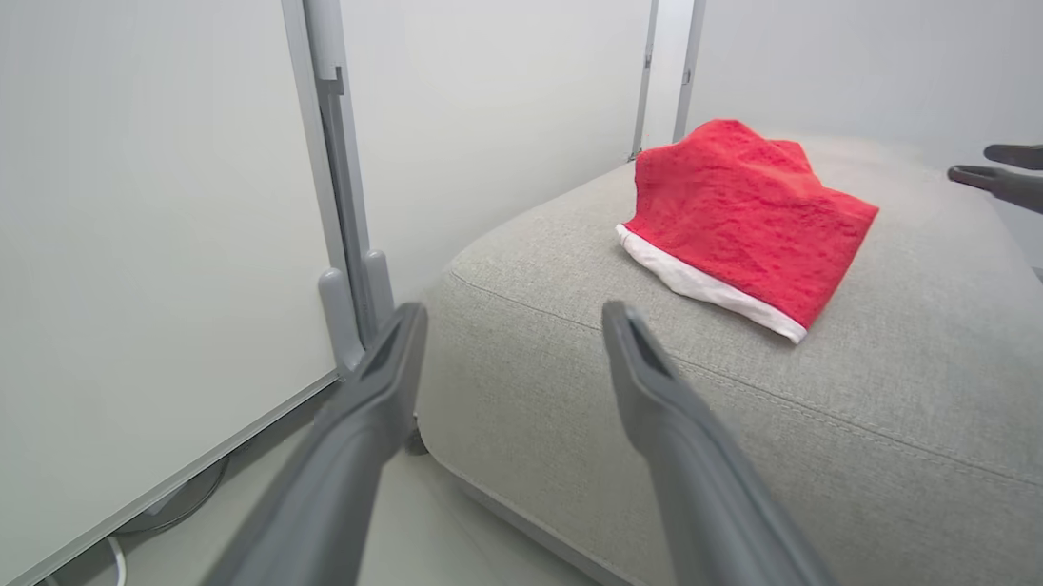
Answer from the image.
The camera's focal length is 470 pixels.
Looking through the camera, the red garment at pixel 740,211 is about 34.3 cm away.
